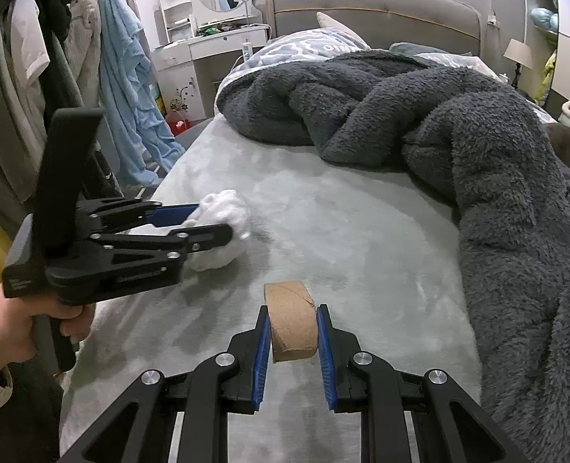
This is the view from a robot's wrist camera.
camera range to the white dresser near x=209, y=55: 48.1 in
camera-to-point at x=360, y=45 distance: 36.2 in
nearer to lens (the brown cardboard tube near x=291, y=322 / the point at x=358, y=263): the brown cardboard tube near x=291, y=322
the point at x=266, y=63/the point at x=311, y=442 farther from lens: the point at x=266, y=63
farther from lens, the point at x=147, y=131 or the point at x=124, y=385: the point at x=147, y=131
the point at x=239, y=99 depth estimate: 15.9 in
